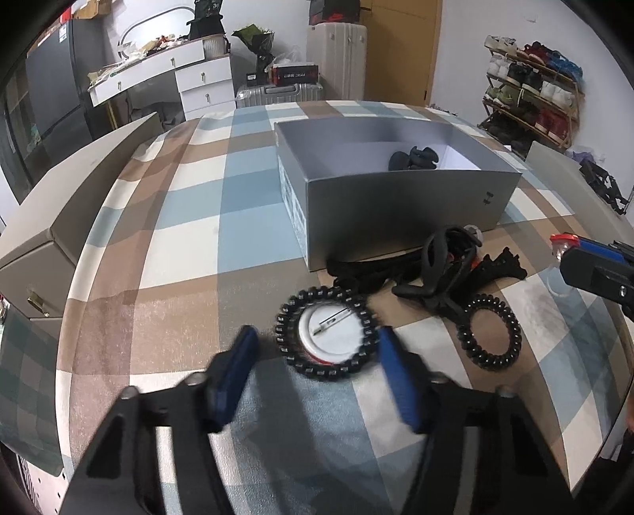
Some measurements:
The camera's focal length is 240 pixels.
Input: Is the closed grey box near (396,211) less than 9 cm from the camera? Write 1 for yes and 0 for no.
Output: 0
